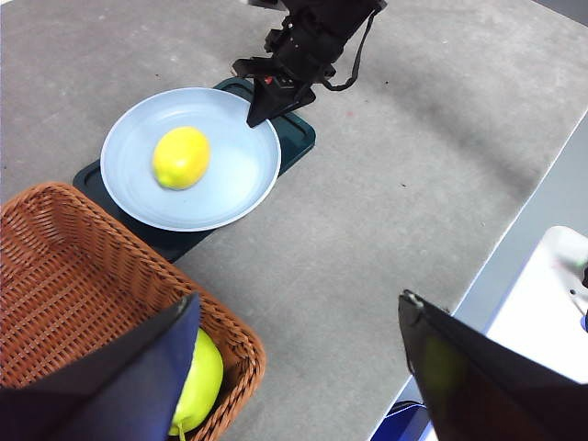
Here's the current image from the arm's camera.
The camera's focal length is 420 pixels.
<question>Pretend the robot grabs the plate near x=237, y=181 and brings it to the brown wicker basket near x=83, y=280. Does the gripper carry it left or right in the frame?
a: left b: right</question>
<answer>a</answer>
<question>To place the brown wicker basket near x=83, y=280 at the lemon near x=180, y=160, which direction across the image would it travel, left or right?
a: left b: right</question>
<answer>b</answer>
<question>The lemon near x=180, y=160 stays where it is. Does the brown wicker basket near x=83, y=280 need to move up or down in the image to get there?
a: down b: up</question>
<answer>b</answer>
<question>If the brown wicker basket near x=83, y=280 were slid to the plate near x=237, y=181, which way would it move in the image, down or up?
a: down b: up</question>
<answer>b</answer>
